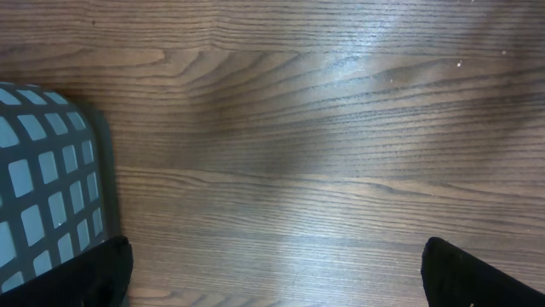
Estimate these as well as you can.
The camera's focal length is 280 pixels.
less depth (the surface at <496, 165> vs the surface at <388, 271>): The surface at <496, 165>.
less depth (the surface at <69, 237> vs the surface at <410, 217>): The surface at <69, 237>.
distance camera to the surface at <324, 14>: 25 centimeters.
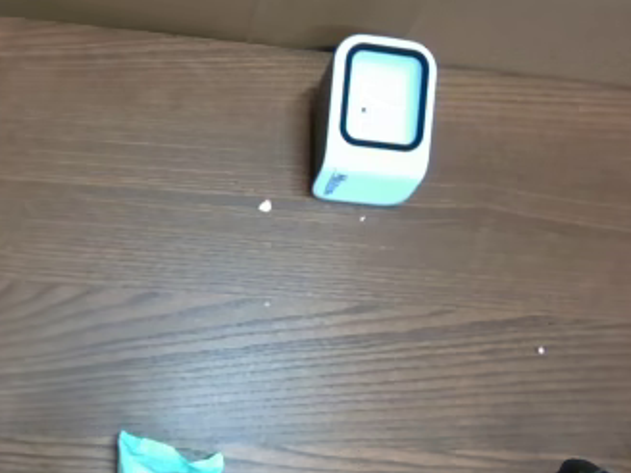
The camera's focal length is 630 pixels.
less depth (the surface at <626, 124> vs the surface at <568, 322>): The surface at <568, 322>.
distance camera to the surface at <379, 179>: 55 centimeters.
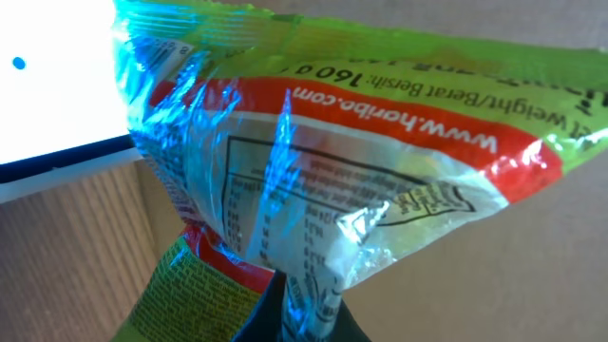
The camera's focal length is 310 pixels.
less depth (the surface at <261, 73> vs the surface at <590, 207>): The surface at <261, 73>.
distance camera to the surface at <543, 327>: 22 centimeters.
